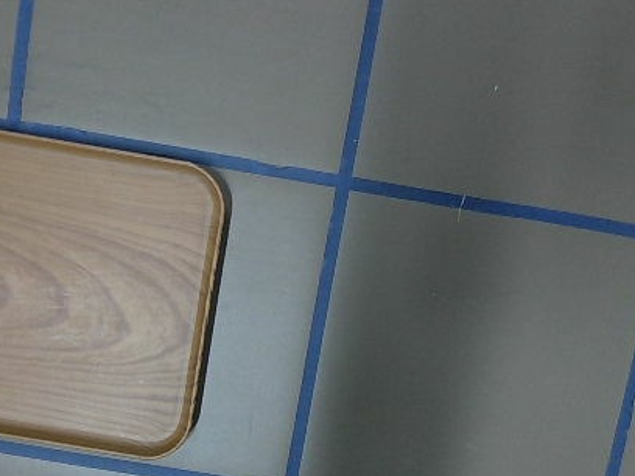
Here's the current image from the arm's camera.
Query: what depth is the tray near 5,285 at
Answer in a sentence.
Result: I'd estimate 0.526 meters.
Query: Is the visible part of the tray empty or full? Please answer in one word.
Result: Empty
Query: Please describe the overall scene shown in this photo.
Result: The photo looks down on a grey surface divided into a grid by strips of blue tape. A brown, wood-grained tray with rounded corners lies at the left and extends beyond the edge of the view. The rest of the surface is largely bare, apart from a few small light marks.
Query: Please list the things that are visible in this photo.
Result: A wood-grained tray and blue tape lines on a grey surface are visible.
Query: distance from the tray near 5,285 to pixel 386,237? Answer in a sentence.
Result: It comes to 0.283 meters.
